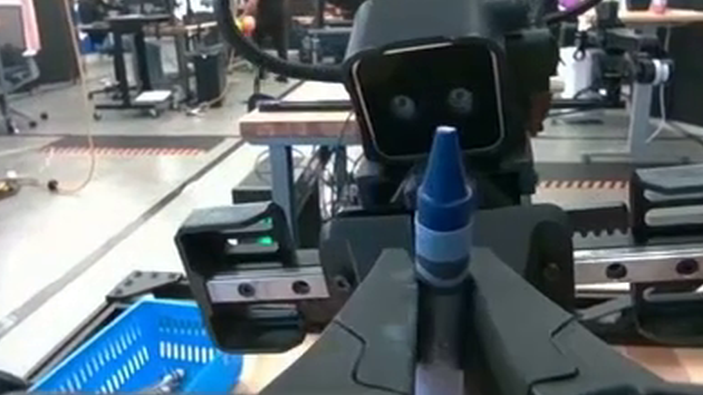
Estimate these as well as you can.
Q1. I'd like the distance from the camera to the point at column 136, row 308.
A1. Around 53.3 cm.

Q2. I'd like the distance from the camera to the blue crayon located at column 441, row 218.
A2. Around 8.6 cm.

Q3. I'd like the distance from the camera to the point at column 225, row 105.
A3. Around 579.9 cm.

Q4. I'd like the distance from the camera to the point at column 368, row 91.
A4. Around 17.9 cm.

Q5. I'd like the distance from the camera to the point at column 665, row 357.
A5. Around 51.3 cm.

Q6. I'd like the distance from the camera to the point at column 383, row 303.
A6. Around 8.0 cm.

